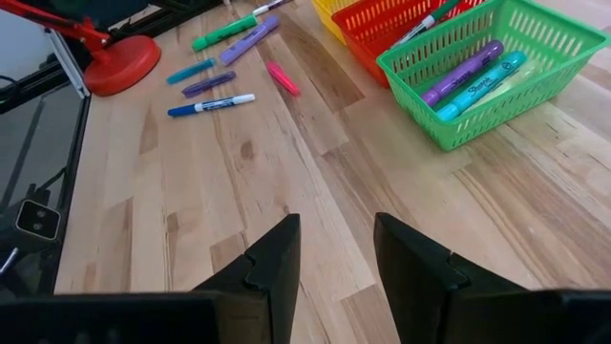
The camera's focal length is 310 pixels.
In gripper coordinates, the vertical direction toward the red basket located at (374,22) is up.
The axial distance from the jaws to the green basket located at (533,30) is 22 centimetres.
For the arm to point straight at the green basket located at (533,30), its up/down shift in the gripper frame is 8 centimetres up.
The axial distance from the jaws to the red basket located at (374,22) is 34 centimetres.
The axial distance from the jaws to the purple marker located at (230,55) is 42 centimetres.
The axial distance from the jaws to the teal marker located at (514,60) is 22 centimetres.
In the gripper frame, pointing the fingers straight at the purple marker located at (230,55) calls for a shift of 14 centimetres left and 6 centimetres up.
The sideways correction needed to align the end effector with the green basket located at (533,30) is 20 centimetres right.
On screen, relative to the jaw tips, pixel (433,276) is lower.
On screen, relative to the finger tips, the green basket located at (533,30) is higher.
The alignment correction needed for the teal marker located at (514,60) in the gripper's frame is 19 centimetres right and 5 centimetres up.
